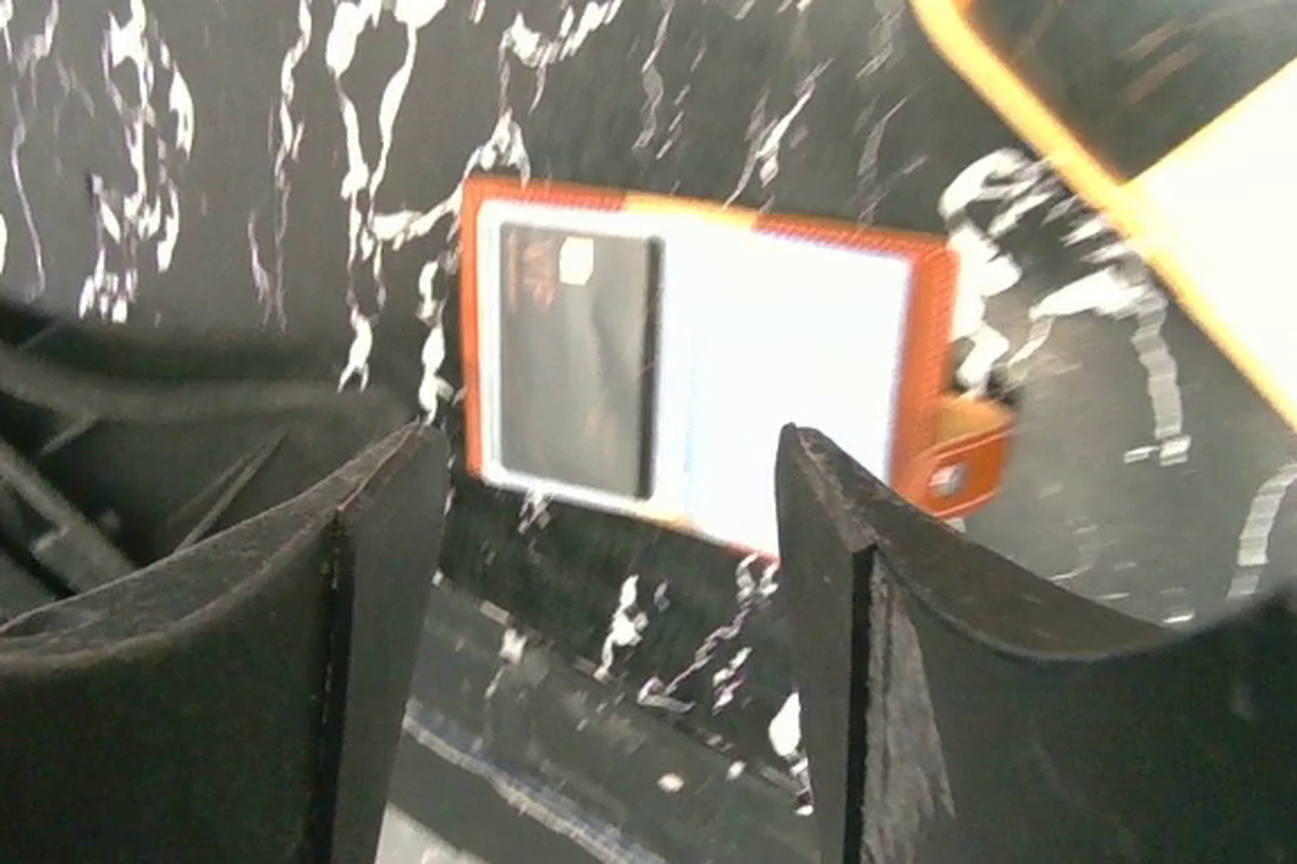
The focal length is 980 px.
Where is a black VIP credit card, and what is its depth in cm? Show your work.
Position in the image: (578, 328)
Opposite edges: (569, 482), (581, 232)
Size in pixels = √((581 - 569)² + (482 - 232)²) = 250 px
Real size ≈ 8.1 cm
Depth = focal length × real size / size in pixels = 980 × 8.1 / 250 = 31.8 cm
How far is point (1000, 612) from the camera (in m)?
0.075
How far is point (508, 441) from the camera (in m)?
0.322
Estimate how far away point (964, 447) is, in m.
0.241
